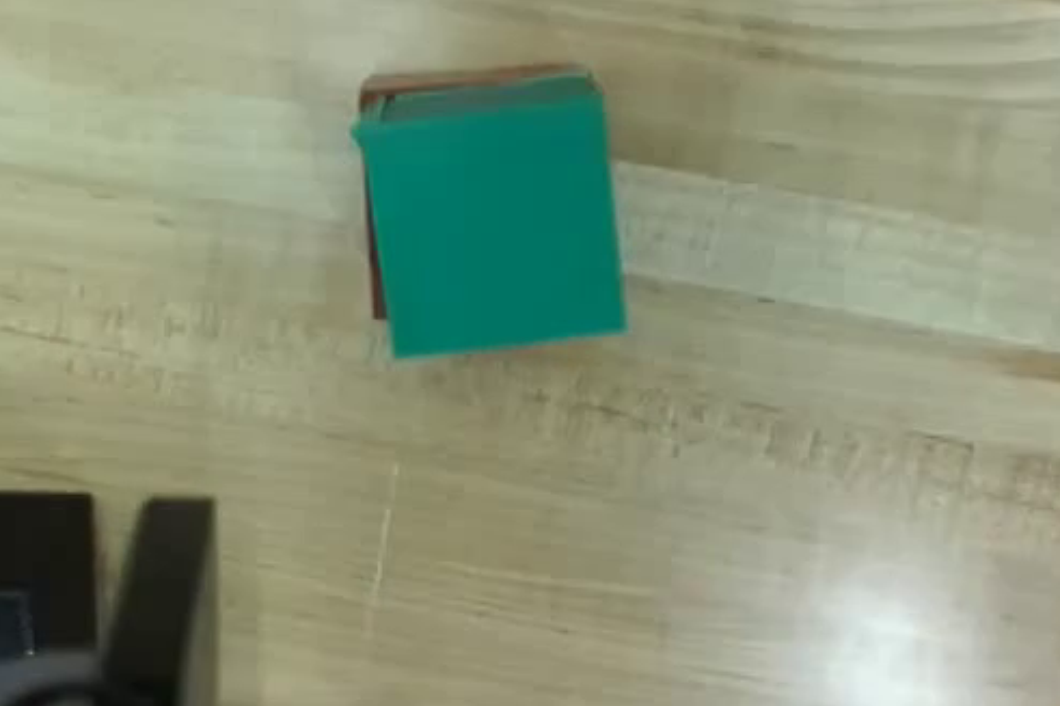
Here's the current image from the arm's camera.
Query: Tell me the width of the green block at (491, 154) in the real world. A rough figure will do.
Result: 2 in
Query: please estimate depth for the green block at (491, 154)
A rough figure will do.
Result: 12 in
